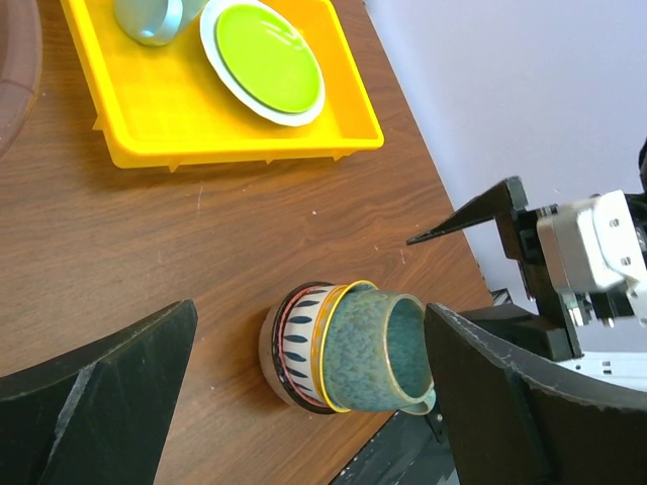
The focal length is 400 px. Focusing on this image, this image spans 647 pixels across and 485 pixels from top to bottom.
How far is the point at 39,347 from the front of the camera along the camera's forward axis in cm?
29.3

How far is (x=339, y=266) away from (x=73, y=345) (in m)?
0.312

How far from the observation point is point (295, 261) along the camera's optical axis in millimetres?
482

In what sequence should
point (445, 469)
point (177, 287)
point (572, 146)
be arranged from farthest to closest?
point (572, 146) → point (445, 469) → point (177, 287)

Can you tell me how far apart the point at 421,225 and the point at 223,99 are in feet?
1.275

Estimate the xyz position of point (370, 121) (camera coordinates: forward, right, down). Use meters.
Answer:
(0.574, 0.059, -0.181)

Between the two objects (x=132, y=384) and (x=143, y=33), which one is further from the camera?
(x=143, y=33)

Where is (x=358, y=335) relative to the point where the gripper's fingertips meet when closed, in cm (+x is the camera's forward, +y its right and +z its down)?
(16.7, 3.1, 4.8)

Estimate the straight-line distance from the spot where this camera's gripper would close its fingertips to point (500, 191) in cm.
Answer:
17.6

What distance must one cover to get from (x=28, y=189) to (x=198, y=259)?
0.495ft

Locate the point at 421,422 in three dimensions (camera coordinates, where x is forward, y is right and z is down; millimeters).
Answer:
(539, 125, 244)

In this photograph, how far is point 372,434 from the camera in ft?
1.583

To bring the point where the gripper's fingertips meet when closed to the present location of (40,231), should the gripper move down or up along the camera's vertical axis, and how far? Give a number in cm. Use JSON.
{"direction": "up", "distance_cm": 3.6}

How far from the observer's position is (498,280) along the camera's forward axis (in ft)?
2.727

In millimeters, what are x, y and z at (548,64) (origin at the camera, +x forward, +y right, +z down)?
(671, 376, -313)

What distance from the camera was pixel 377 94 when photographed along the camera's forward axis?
0.727 metres

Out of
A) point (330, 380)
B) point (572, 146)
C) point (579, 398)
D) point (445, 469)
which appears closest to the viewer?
point (579, 398)

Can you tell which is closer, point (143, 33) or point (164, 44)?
point (143, 33)

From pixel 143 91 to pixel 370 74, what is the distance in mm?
451

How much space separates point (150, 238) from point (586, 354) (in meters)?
0.537

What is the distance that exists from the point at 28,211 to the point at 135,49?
0.697ft

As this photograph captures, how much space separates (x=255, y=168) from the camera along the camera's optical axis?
0.482 meters

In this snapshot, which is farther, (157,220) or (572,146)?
(572,146)

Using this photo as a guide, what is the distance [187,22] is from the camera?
0.403 metres

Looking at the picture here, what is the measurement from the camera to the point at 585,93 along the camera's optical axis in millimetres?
648

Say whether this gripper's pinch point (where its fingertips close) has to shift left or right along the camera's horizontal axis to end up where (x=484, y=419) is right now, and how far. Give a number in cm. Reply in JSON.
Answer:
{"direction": "right", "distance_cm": 4.5}

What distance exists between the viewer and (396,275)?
23.84 inches
